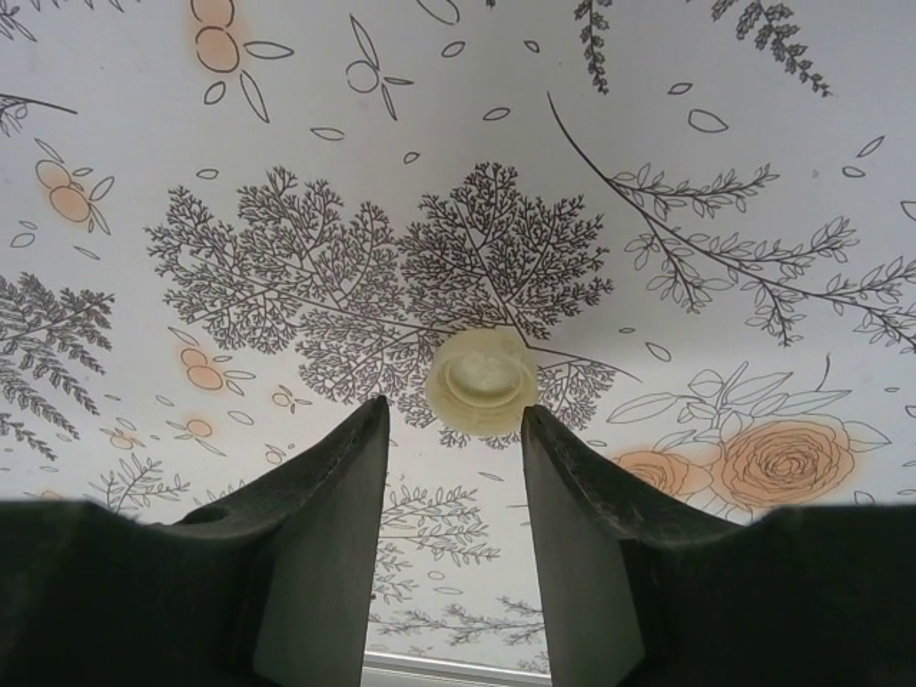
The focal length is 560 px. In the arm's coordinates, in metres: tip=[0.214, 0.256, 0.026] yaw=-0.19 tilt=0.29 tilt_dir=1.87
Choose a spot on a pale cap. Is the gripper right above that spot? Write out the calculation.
Pale cap: at (481, 381)
Where the gripper would land: (459, 393)
Gap right in the image: about 0.006 m
Gap up in the image: about 0.003 m
Image right, in the arm's axes = (cos(yaw), sin(yaw)) = (cos(-0.19), sin(-0.19)) = (0.982, -0.189)
Image up, in the arm's axes = (-sin(yaw), cos(yaw)) = (0.189, 0.982)
Move = gap right * image right + gap up * image up = 0.006 * (0.982, -0.189) + 0.003 * (0.189, 0.982) = (0.006, 0.002) m
New position = tip + move = (0.214, 0.256) + (0.006, 0.002) = (0.220, 0.258) m
Distance to move = sqrt(0.006^2 + 0.002^2) = 0.006 m
Lined up (within 0.02 m)? 0.006 < 0.02, so yes
